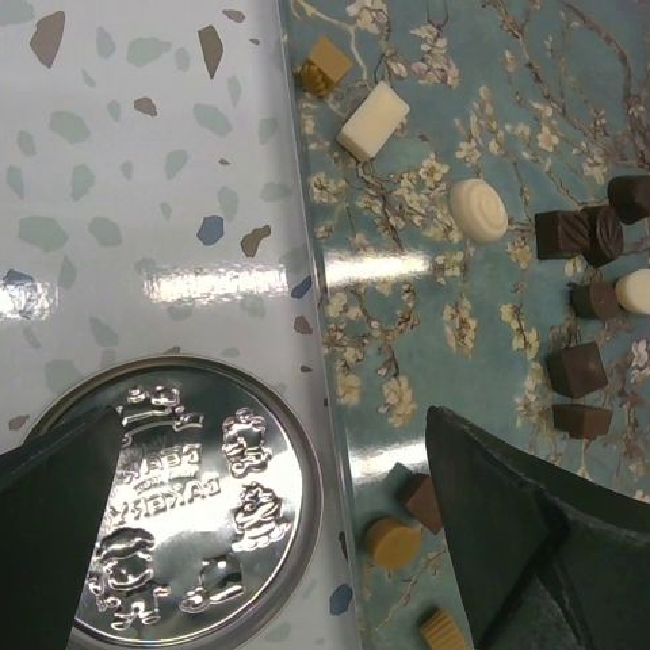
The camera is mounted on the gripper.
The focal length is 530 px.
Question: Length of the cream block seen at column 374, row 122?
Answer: 4 cm

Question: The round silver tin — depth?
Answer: 24 cm

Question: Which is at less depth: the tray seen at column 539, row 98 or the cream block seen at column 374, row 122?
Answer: The cream block

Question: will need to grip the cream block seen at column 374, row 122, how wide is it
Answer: 2 cm

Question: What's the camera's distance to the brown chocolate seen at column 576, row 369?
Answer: 29 cm

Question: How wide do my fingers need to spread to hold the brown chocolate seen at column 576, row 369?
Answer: 3 cm

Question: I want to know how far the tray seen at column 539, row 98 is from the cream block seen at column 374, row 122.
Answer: 12 cm

